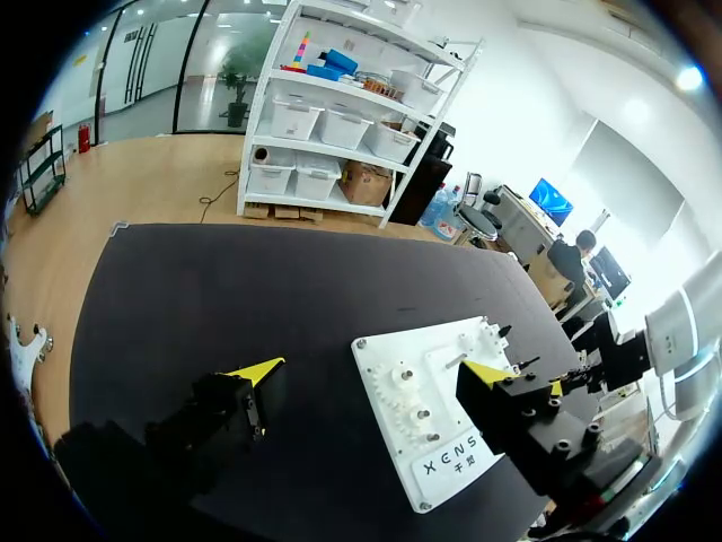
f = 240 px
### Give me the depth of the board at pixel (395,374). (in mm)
Somewhere near 283 mm.

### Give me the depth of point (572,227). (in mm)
Somewhere near 2411 mm.

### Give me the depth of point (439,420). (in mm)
Somewhere near 259 mm.

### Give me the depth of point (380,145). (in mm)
Somewhere near 1331 mm.

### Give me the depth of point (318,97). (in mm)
Somewhere near 1254 mm.

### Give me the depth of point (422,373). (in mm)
Somewhere near 304 mm.

